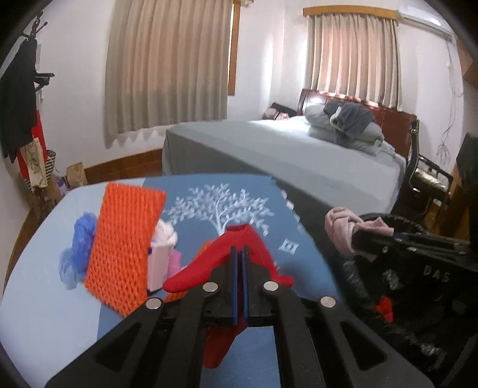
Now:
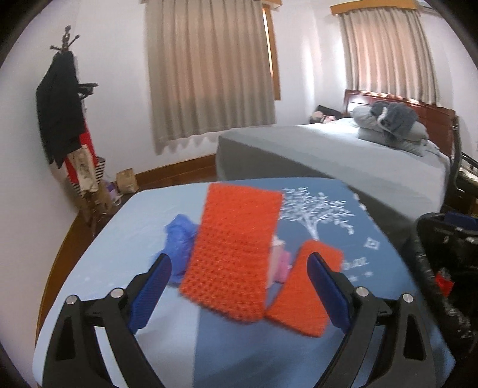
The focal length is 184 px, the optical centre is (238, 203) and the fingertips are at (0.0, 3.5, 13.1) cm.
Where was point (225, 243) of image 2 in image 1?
[113, 241]
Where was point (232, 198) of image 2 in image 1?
[122, 197]
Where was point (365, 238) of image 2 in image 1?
[283, 240]
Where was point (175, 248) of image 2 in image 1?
[77, 245]
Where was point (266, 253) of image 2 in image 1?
[144, 253]
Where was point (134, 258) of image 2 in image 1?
[54, 255]
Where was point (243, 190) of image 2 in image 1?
[131, 189]
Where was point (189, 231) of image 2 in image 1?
[90, 229]
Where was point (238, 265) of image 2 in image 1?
[120, 264]
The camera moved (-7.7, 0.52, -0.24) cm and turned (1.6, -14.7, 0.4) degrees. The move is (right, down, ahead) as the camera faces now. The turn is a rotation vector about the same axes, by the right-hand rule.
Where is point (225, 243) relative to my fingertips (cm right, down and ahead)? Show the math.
In image 1: (113, 241)
Lens distortion: too large to triangulate
Depth ≈ 19.3 cm
Right of the camera = (x - centre x) · depth / focal length = (225 - 238) · 19.3 / 184 = -1.4 cm
Down from the camera = (y - centre y) · depth / focal length = (243 - 203) · 19.3 / 184 = 4.2 cm
From the fingertips = (right, down, depth) - fingertips = (-1.4, 4.2, 19.3) - (0.0, 3.5, 13.1) = (-1.4, 0.7, 6.2) cm
Would closing now pinch that exact spot? no
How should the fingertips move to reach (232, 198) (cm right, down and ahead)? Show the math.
In image 1: (122, 197)
Lens distortion: too large to triangulate
Depth ≈ 21.0 cm
Right of the camera = (x - centre x) · depth / focal length = (232 - 238) · 21.0 / 184 = -0.7 cm
Down from the camera = (y - centre y) · depth / focal length = (198 - 203) · 21.0 / 184 = -0.6 cm
From the fingertips = (right, down, depth) - fingertips = (-0.7, -0.6, 21.0) - (0.0, 3.5, 13.1) = (-0.7, -4.1, 7.9) cm
Would closing now pinch that exact spot? no
